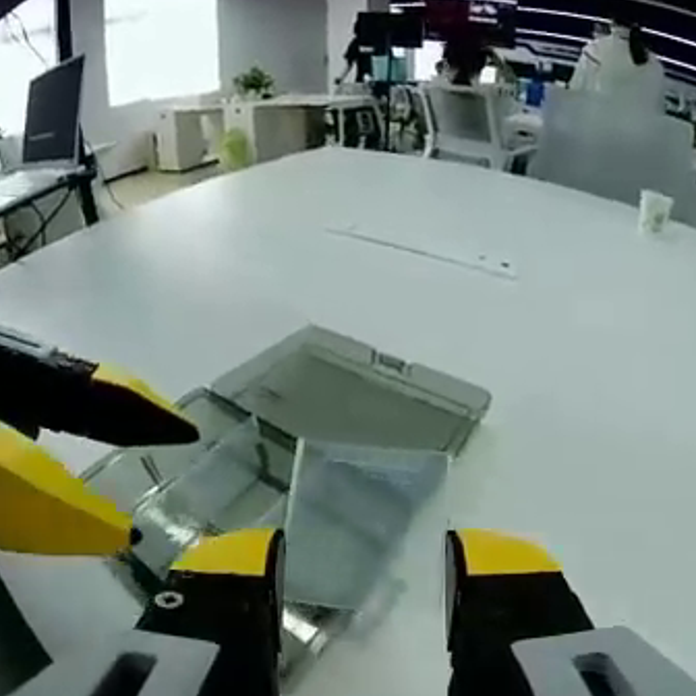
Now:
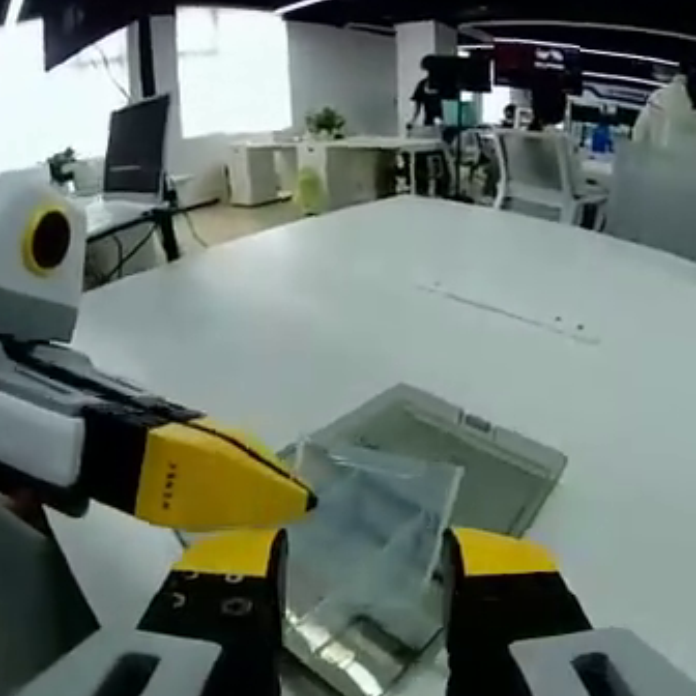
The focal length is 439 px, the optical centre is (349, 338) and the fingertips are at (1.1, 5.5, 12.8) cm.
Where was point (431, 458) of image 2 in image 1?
[340, 402]
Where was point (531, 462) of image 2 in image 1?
[451, 401]
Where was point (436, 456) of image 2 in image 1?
[345, 399]
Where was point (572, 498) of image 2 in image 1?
[500, 438]
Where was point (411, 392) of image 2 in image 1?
[319, 334]
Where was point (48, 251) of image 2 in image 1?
out of view
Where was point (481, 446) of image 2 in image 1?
[395, 386]
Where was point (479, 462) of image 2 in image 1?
[393, 403]
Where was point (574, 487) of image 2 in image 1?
[500, 428]
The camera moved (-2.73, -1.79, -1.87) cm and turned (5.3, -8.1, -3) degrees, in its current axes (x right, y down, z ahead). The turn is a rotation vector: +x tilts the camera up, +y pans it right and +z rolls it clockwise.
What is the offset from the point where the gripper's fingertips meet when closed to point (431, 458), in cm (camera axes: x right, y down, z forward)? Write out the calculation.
Match in image 1: (340, 402)
Lens distortion: too large to triangulate
Estimated depth ≈ 32.2 cm
Right of the camera ≈ 6.3 cm
Down from the camera ≈ 9.2 cm
From the fingertips = (right, down, depth) - fingertips = (6.3, 9.2, 32.2) - (1.1, 5.5, 12.8) = (5.2, 3.7, 19.4) cm
Between the fingers? no
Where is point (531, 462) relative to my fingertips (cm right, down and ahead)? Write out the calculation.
Match in image 1: (451, 401)
Lens distortion: too large to triangulate
Estimated depth ≈ 30.7 cm
Right of the camera ≈ 13.9 cm
Down from the camera ≈ 9.6 cm
From the fingertips = (right, down, depth) - fingertips = (13.9, 9.6, 30.7) - (1.1, 5.5, 12.8) = (12.8, 4.1, 17.9) cm
Between the fingers? no
